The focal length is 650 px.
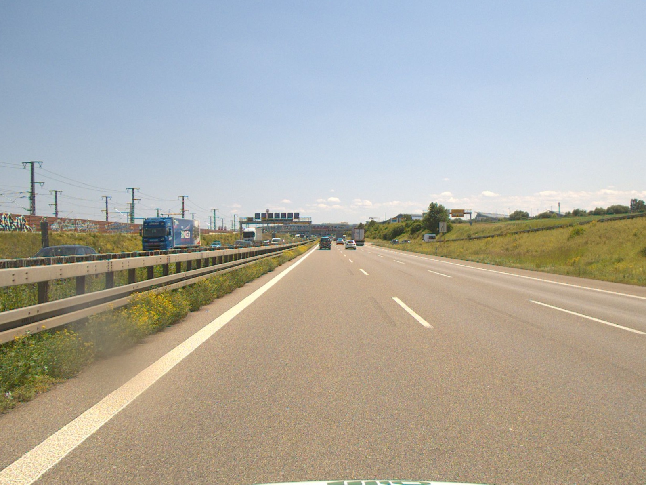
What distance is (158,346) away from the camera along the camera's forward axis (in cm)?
940

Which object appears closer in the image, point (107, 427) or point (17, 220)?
point (107, 427)

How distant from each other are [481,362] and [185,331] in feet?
16.6

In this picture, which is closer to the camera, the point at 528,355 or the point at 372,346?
the point at 528,355

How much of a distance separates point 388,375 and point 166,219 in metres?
59.2

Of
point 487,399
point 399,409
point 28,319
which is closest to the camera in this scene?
point 399,409

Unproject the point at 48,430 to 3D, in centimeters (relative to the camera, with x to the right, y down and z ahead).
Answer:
(-220, 143, 531)

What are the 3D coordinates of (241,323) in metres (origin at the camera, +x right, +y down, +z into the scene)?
(-1.48, 1.42, 11.95)

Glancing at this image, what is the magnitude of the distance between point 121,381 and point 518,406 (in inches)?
163

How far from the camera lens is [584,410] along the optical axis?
5873mm

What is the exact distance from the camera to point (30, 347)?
270 inches

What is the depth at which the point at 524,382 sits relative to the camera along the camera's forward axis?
7.09 m

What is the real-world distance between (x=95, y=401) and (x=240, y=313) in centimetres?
756

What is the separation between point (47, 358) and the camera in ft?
23.7

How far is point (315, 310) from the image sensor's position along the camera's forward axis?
47.3 feet

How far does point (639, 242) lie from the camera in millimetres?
45183

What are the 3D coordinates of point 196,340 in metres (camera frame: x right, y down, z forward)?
(-1.92, 1.42, 9.99)

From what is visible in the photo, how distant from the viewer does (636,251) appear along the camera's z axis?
42277 millimetres

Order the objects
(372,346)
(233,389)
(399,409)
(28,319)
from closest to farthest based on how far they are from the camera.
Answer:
(399,409) < (233,389) < (28,319) < (372,346)

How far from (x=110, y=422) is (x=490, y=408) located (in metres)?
3.36

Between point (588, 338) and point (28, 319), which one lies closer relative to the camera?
point (28, 319)

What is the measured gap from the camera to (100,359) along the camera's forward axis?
8.39 meters

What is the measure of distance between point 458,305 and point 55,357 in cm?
1040
